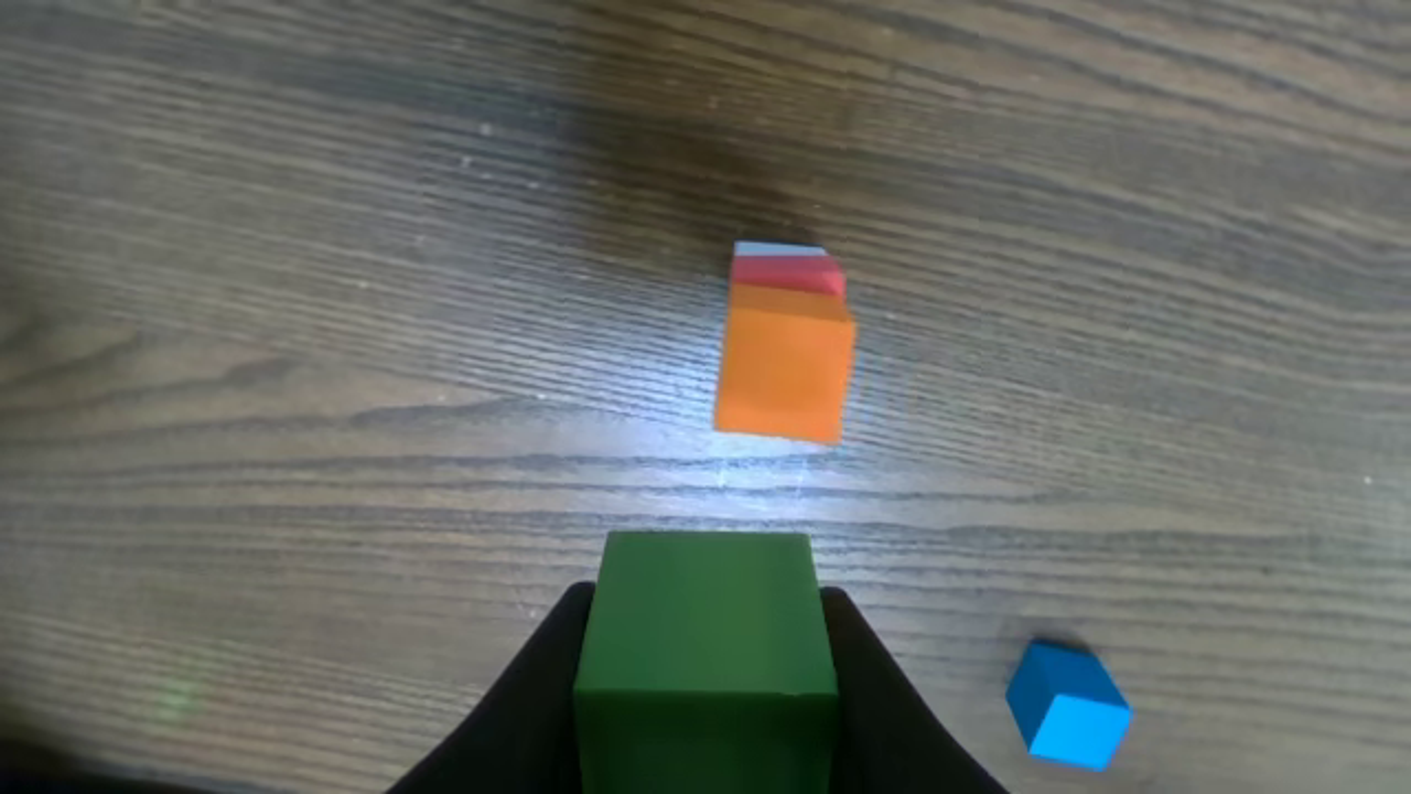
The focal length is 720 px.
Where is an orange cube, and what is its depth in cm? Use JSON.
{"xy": [785, 369], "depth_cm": 14.3}
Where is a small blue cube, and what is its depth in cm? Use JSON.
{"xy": [1070, 704], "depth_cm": 22.9}
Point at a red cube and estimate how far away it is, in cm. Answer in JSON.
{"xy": [790, 279], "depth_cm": 16.4}
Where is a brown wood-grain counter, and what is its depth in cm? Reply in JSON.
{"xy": [287, 331], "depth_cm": 22.8}
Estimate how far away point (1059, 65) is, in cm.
19.2
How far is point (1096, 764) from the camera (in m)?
0.235
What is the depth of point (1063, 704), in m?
0.229
